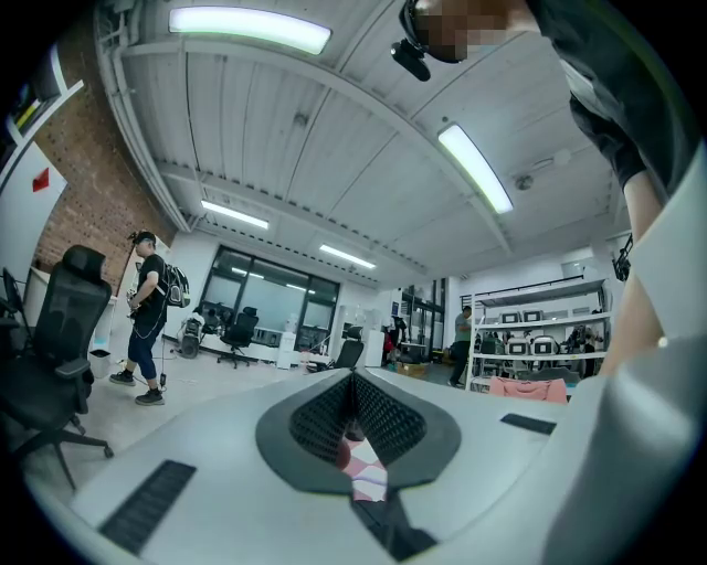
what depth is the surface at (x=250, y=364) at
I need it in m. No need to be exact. Around 3.2 metres.
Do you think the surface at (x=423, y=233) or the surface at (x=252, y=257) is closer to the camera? It's the surface at (x=423, y=233).
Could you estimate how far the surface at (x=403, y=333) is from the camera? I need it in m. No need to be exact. Maybe 5.4 metres.
